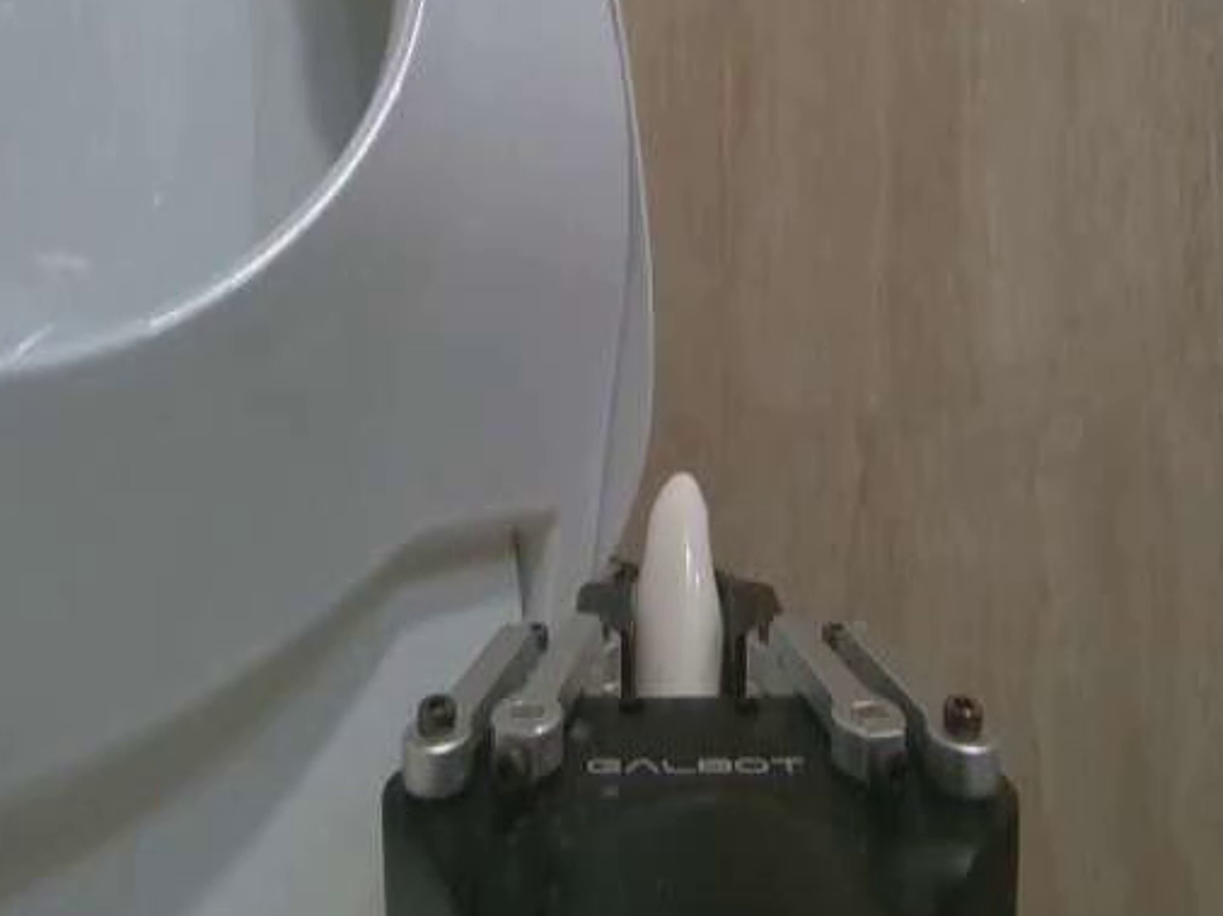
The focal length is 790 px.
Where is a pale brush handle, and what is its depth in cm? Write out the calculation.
Pixel: (673, 581)
Edge pixels: (636, 584), (716, 584)
Apparent size = 716 - 636 = 80 px
Actual size ≈ 1.9 cm
Distance from the camera = focal length × actual size / apparent size = 790 × 1.9 / 80 = 18.8 cm
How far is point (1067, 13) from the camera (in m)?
0.448
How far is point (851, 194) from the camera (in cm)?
52.0
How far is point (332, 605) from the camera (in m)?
0.203
